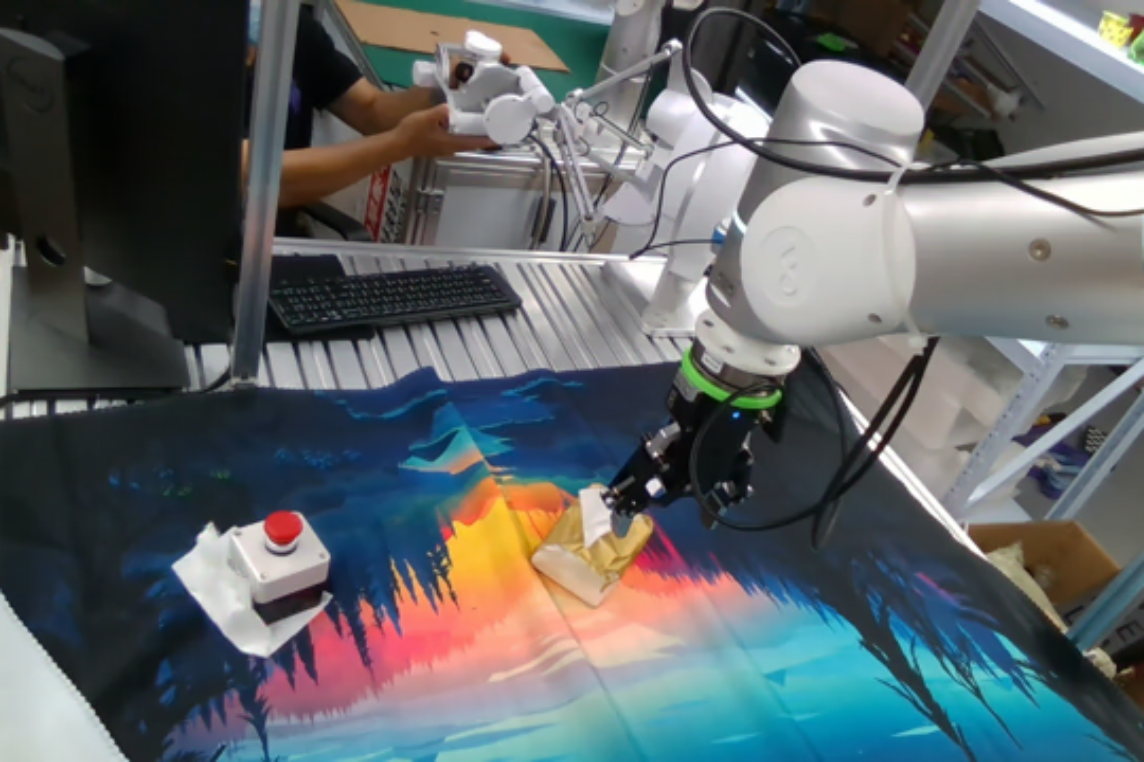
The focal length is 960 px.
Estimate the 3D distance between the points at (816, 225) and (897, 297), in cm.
6.2
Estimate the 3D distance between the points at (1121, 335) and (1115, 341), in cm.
1.1
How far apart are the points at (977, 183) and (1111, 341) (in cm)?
9.9
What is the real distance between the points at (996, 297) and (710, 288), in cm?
31.4
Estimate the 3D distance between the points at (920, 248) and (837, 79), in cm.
19.5
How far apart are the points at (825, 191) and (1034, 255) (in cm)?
12.8
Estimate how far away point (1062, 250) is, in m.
0.436
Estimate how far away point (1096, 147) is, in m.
0.445
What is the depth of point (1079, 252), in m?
0.430
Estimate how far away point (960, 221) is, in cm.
47.5
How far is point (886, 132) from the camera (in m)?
0.619
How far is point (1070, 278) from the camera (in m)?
0.437
